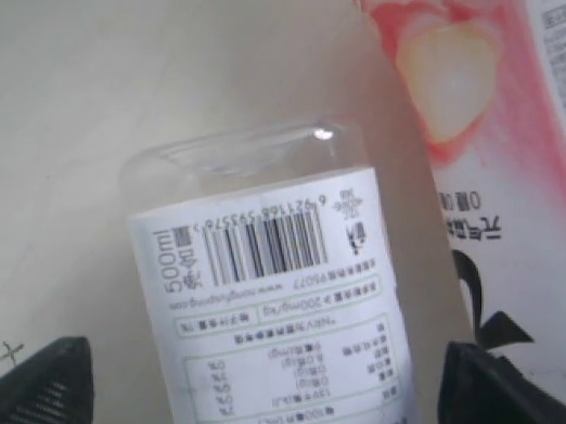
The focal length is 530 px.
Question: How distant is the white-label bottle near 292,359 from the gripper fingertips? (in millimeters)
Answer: approximately 7 millimeters

